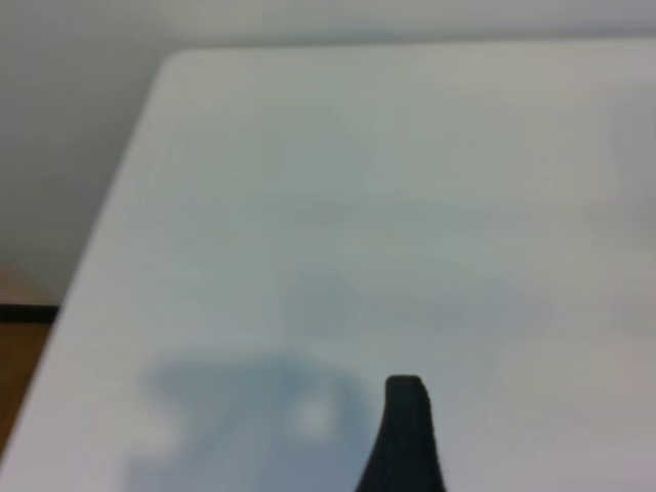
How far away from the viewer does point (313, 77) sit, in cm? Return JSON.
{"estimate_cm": 48.4}
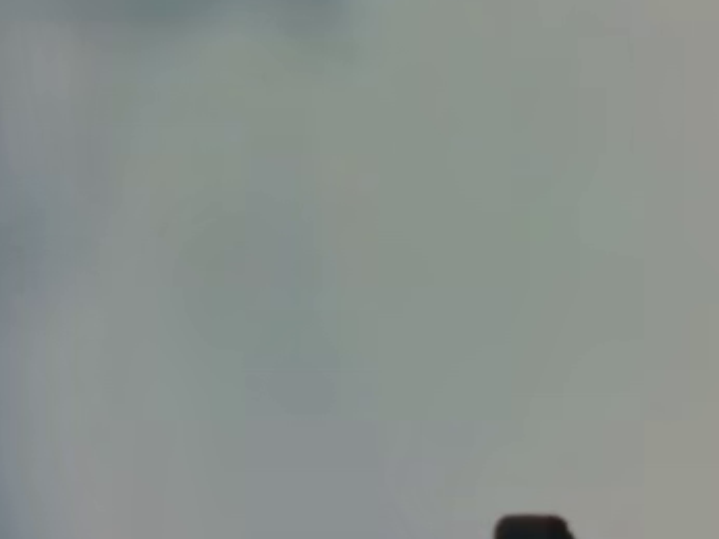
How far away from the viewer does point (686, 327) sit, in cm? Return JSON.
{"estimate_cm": 25.8}
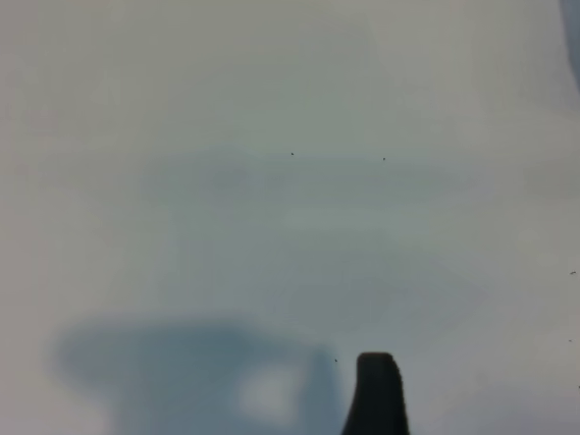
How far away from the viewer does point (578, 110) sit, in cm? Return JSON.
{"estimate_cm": 24.0}
